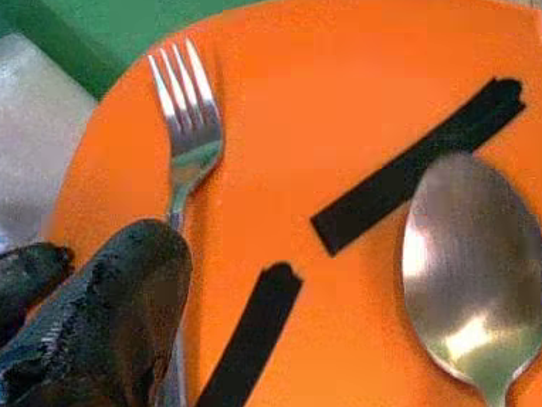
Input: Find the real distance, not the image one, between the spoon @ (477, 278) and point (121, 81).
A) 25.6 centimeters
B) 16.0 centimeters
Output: B
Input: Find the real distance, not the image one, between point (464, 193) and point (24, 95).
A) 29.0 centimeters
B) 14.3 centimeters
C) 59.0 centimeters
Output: A
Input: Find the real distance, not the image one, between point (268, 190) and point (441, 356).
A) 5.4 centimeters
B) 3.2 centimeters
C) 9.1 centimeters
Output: C
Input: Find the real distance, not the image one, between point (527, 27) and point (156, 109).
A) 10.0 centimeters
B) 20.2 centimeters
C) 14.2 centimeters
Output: C
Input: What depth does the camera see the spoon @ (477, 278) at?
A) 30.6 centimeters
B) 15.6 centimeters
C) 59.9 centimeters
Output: B
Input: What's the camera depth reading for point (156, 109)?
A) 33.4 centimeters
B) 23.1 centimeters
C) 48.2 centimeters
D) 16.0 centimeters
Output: B
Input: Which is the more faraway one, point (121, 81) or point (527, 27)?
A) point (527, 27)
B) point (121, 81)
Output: B
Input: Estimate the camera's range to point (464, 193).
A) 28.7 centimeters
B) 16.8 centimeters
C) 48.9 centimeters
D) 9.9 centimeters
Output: B
